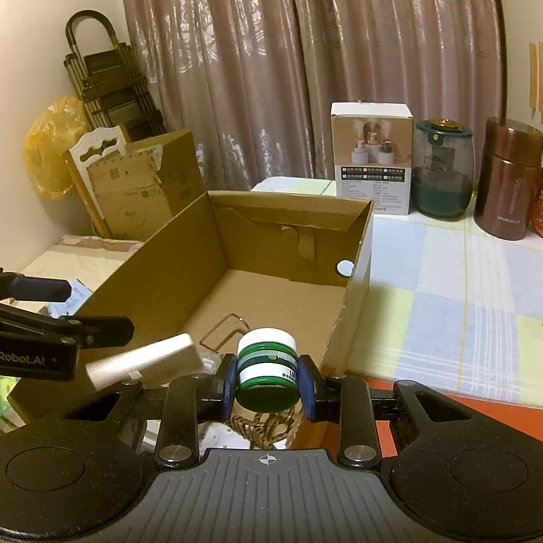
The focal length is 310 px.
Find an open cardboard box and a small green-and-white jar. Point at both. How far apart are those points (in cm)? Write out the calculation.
Open cardboard box: pixel (167, 266), depth ≈ 34.6 cm
Small green-and-white jar: pixel (266, 366), depth ≈ 12.4 cm
Difference in the image plane ≈ 12.7 cm
Depth difference = 34.6 - 12.4 = 22.2 cm
Total distance = √(difference in the image plane² + depth difference²) = √(12.7² + 22.2²) = 25.6 cm
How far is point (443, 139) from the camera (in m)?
0.401
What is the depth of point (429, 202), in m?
0.480
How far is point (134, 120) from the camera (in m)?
1.497
